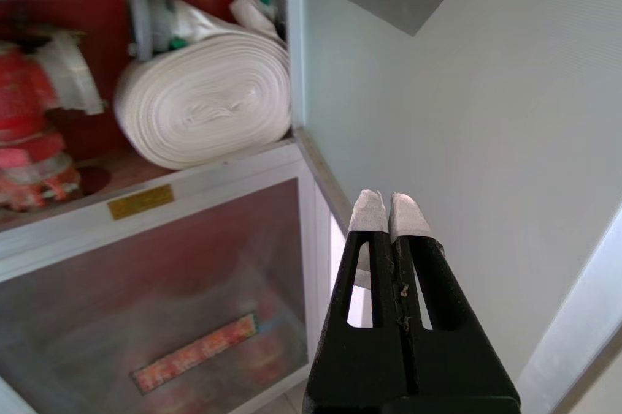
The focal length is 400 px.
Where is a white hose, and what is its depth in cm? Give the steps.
Pixel: (202, 106)
Edge pixels: (120, 124), (288, 72)
Apparent size = sqrt((288 - 120)^2 + (124 - 72)^2) = 176 px
True size ≈ 27.1 cm
Depth = focal length * true size / apparent size = 400 * 27.1 / 176 = 61.6 cm
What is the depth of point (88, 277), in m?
0.625
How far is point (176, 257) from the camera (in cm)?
70.7
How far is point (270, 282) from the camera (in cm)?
89.7
